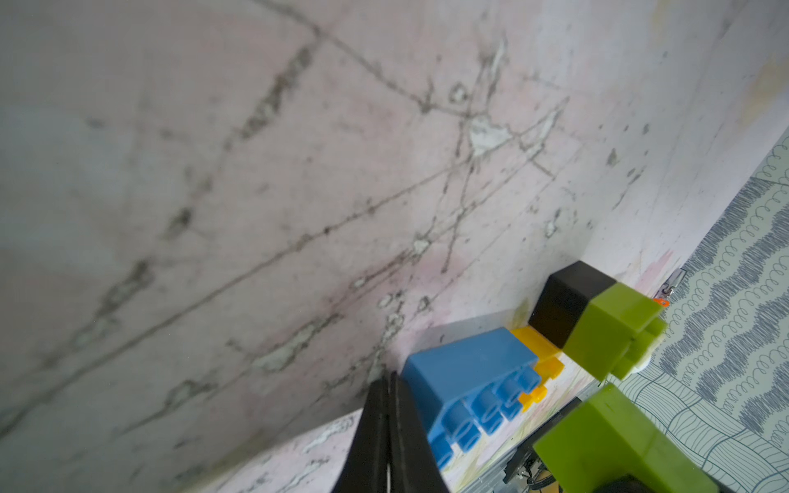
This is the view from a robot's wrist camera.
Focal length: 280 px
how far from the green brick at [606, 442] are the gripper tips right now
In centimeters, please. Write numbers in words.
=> Eight centimetres
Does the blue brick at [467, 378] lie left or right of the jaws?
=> Right
